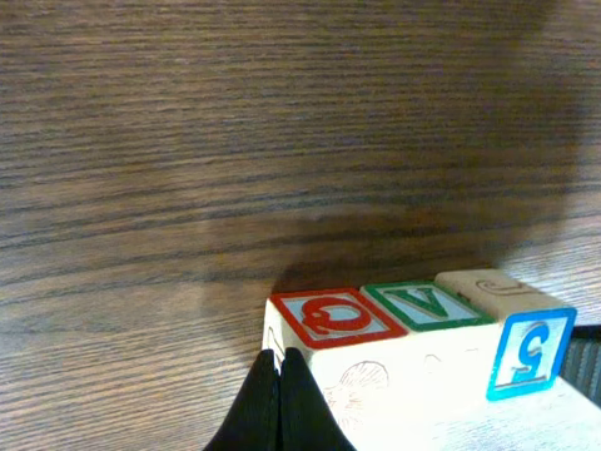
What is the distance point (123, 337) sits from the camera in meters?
0.11

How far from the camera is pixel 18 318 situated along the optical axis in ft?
0.32

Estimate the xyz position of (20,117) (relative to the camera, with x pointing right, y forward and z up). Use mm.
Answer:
(-62, 87, 24)

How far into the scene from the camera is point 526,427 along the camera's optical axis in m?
0.19

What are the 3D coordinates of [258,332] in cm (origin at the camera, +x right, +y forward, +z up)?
(-1.3, 12.4, -3.3)

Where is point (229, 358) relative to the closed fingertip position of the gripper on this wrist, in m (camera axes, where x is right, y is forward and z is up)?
(-0.017, 0.028, -0.007)

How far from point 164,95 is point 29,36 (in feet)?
0.10

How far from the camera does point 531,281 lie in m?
0.16

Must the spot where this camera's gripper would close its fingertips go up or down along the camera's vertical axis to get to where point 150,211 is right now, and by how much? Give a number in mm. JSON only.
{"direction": "up", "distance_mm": 38}

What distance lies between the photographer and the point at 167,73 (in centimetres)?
9.5

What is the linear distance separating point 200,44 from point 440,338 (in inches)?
3.76

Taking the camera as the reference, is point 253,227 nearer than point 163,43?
No

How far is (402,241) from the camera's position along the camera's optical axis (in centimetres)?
13.4

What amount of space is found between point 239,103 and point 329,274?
0.191 feet

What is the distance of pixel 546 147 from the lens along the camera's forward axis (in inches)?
5.72

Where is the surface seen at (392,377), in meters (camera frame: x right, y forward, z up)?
(0.024, 0.105, -0.039)

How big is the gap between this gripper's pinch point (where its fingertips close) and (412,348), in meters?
0.04

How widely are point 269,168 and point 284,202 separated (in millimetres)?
11

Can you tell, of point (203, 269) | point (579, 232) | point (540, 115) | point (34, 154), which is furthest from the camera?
point (579, 232)

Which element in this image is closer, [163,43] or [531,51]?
[163,43]

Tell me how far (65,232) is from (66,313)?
22 mm

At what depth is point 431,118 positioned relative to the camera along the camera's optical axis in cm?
12.5

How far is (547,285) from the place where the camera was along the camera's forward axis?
0.548 feet

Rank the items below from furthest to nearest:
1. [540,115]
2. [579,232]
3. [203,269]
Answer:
[579,232], [540,115], [203,269]

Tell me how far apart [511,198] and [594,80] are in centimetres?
4.9

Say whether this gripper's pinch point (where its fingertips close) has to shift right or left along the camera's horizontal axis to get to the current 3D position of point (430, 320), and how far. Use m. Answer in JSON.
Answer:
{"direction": "right", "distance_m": 0.041}
